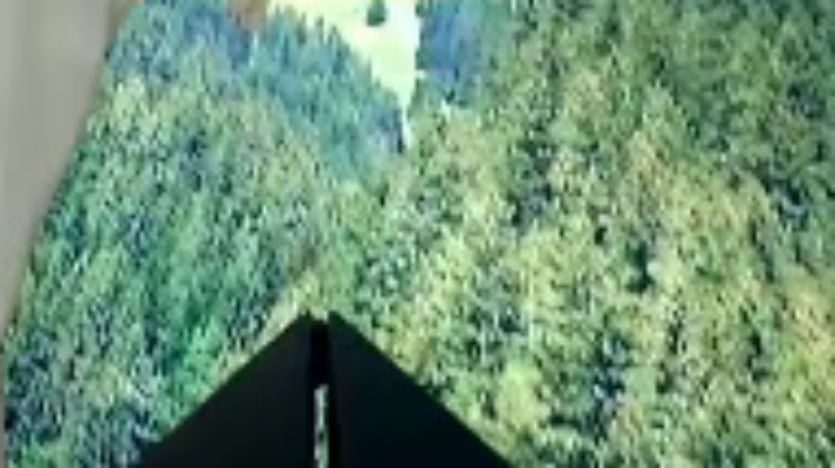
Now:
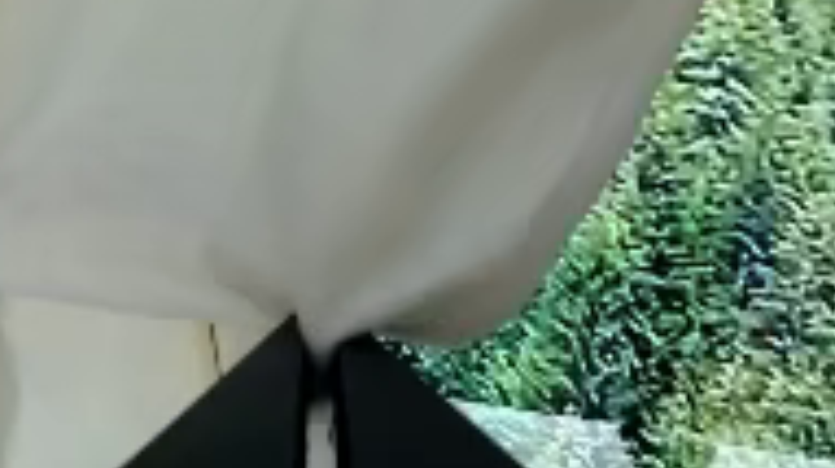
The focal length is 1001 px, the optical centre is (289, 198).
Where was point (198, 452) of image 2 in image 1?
on the gripper
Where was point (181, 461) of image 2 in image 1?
on the gripper
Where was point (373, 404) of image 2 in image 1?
on the gripper
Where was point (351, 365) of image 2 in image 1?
on the gripper
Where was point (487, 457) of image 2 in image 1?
on the gripper
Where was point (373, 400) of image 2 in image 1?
on the gripper
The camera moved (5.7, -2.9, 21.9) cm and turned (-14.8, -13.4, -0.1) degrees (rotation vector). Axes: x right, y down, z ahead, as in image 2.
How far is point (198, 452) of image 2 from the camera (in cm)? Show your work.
In image 1: it moves with the camera, so can't triangulate
Estimated depth ≈ 11.5 cm
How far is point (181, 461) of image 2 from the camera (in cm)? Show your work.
In image 1: it moves with the camera, so can't triangulate
Estimated depth ≈ 11.3 cm
